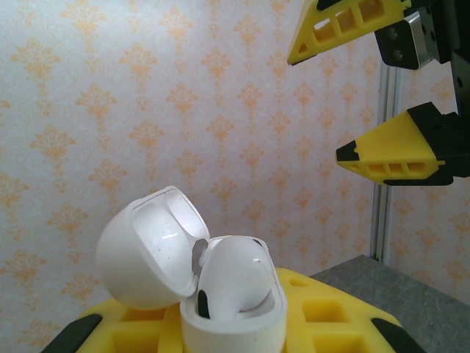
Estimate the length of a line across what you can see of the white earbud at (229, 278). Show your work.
Real span ≈ 1.7 cm
Opposite edges: (200, 278), (274, 278)
Apparent span = 274 − 200 = 74 px
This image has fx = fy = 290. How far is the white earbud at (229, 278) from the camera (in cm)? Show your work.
Distance from the camera = focal length × real span ÷ apparent span = 290 × 1.7 ÷ 74 = 6.7 cm
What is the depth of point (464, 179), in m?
0.649
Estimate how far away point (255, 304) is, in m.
0.062
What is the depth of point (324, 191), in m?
0.737
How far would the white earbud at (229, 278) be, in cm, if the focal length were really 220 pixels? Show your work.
Distance from the camera = focal length × real span ÷ apparent span = 220 × 1.7 ÷ 74 = 5.1 cm
